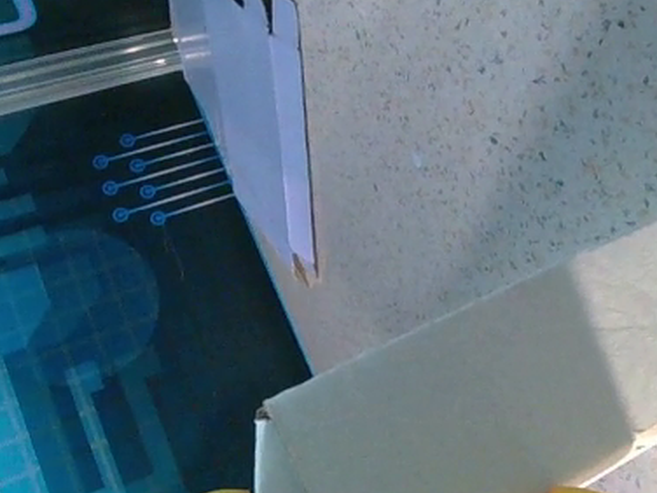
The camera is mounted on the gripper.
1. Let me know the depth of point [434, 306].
Around 14.4 inches.
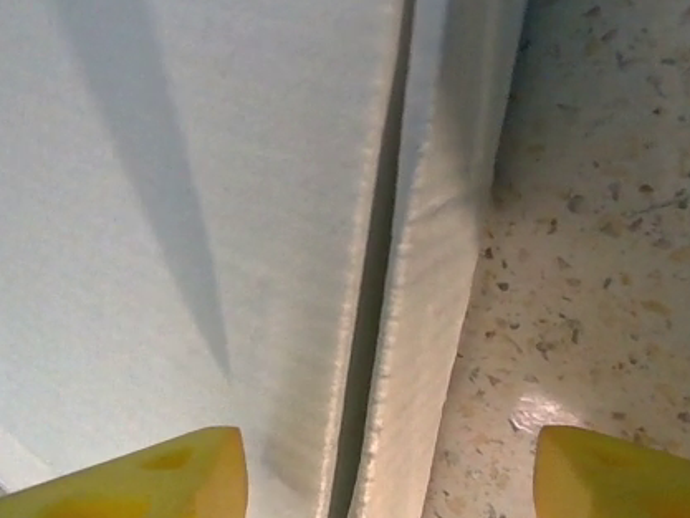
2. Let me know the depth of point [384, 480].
Around 3.7 inches.
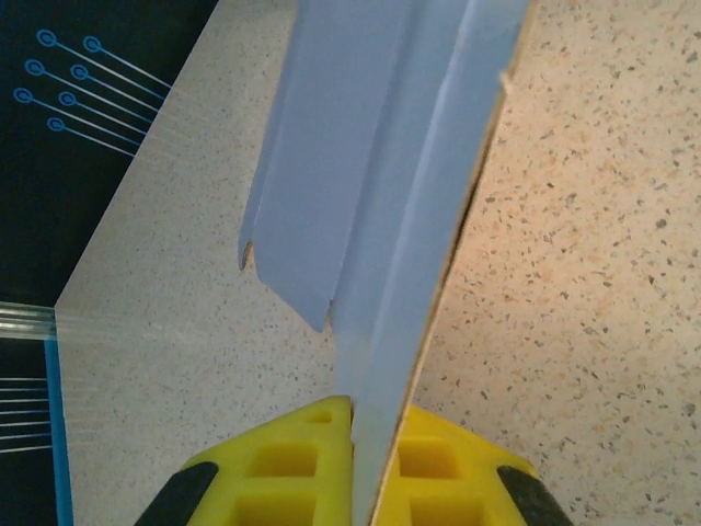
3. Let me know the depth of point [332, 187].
Around 10.6 inches.
